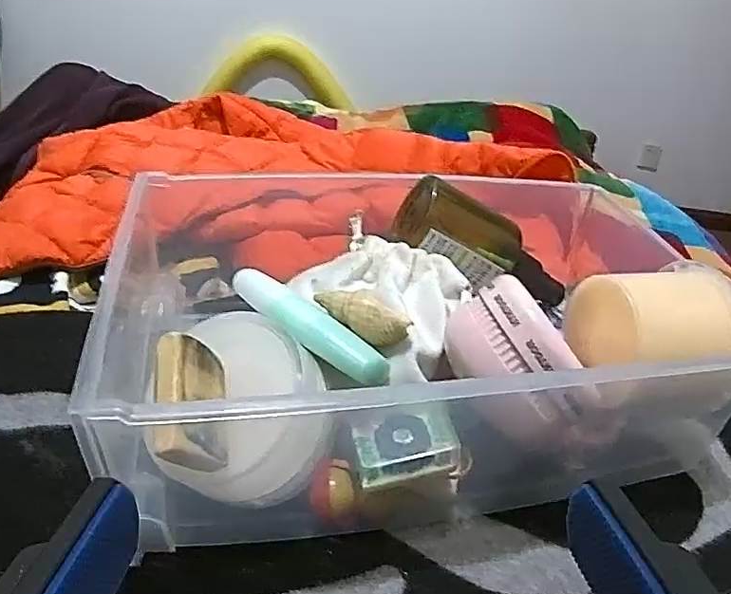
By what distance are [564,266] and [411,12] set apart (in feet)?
4.865

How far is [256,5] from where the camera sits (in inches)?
59.84

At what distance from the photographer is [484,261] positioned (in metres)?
0.259

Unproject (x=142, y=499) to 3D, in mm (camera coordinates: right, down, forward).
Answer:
(-68, 61, 162)

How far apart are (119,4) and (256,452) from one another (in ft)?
5.659

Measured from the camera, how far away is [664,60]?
66.77 inches

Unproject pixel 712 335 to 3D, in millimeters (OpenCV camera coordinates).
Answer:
(137, 14, 201)

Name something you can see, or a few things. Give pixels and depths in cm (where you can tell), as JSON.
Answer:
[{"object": "peach cylinder", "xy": [658, 321], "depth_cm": 19.8}, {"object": "brown glass bottle", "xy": [463, 231]}, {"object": "orange quilt", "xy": [189, 143], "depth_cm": 62.5}, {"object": "clear plastic bin", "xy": [591, 463]}, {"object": "pink brush", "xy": [515, 330], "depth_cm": 18.7}, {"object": "mint tube", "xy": [311, 325], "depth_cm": 20.3}]

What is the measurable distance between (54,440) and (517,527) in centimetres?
18.7

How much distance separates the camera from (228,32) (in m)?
1.558

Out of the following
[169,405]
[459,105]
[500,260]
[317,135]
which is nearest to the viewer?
[169,405]

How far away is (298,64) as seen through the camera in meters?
1.628

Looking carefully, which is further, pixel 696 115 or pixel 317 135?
pixel 696 115

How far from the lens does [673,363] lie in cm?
18.3

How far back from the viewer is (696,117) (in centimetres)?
181.9

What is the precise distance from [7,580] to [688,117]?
225.2cm

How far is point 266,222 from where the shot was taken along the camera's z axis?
0.285m
